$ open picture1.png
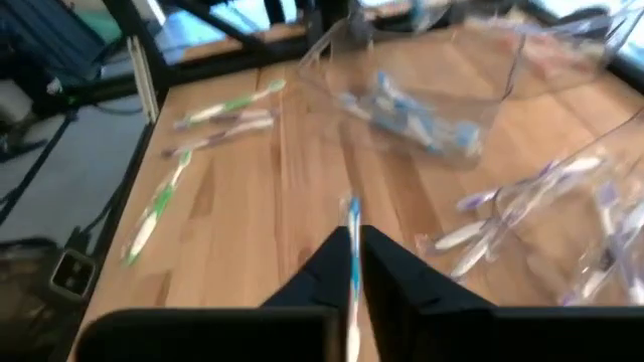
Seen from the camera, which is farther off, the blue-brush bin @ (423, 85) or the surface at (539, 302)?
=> blue-brush bin @ (423, 85)
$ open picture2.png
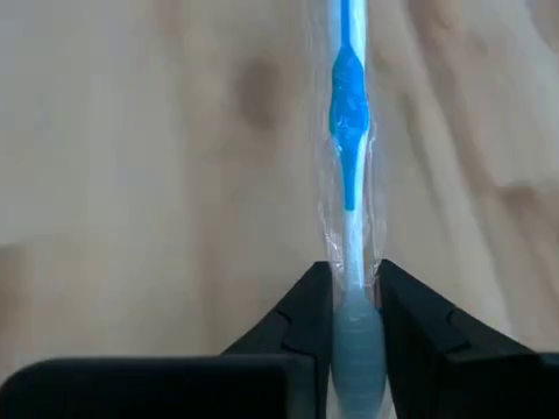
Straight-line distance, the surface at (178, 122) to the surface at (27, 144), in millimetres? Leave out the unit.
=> 63
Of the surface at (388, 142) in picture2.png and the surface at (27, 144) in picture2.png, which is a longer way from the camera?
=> surface at (27, 144) in picture2.png
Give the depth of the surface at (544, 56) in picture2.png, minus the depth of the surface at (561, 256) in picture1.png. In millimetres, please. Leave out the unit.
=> -183
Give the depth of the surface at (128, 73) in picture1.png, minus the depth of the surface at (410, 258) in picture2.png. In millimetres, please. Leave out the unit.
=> 565
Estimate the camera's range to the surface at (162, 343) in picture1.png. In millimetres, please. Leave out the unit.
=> 35
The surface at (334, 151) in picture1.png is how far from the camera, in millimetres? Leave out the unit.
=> 457
